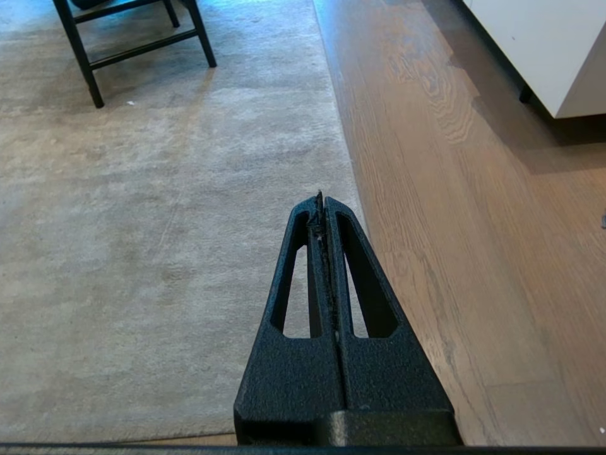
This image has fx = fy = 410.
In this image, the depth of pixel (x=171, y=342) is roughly 2.6ft.
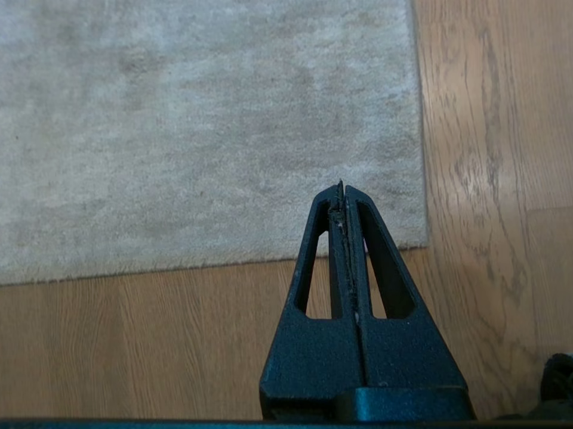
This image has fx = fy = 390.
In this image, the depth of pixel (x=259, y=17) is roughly 2.0ft.
